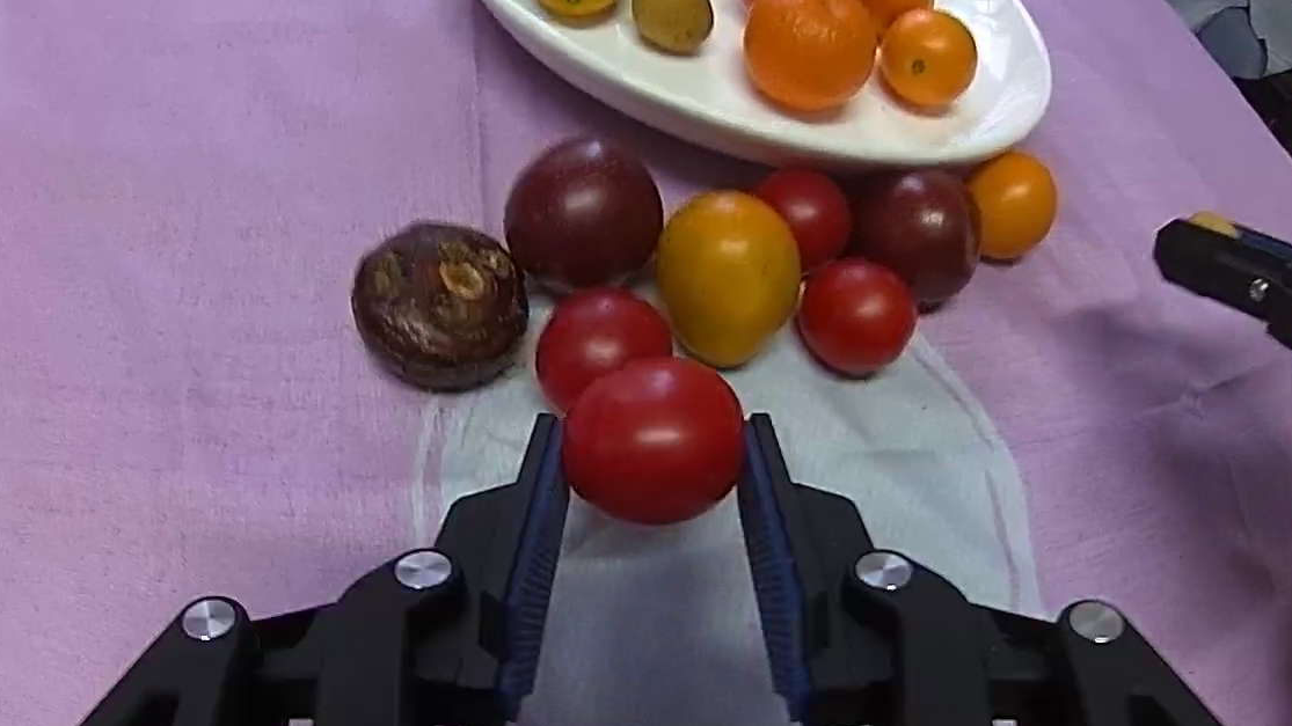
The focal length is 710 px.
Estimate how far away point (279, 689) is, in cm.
6.1
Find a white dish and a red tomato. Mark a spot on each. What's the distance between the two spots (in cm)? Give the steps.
White dish: at (998, 103), depth: about 25.4 cm
Red tomato: at (652, 441), depth: about 11.0 cm
Difference in the image plane: about 16.6 cm
Depth difference = 25.4 - 11.0 = 14.4 cm
Distance = sqrt(difference in the image plane^2 + depth difference^2) = sqrt(16.6^2 + 14.4^2) = 22.0 cm
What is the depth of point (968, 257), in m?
0.189
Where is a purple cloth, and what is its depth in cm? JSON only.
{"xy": [82, 149], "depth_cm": 18.1}
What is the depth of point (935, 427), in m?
0.183
